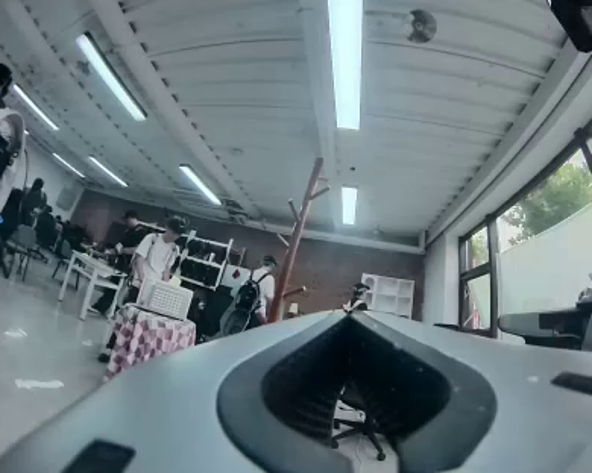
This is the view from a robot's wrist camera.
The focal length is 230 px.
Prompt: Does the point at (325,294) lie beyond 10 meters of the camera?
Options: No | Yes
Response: No

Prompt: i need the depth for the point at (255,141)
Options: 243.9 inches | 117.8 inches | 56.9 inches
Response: 117.8 inches

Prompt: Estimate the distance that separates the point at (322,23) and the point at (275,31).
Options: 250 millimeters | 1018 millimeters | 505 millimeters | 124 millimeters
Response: 505 millimeters

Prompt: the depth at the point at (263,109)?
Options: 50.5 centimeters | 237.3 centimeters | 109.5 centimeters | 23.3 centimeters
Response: 237.3 centimeters

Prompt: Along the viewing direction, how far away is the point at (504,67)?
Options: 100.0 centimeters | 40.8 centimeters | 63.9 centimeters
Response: 100.0 centimeters

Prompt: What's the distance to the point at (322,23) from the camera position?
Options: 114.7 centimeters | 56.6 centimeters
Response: 114.7 centimeters

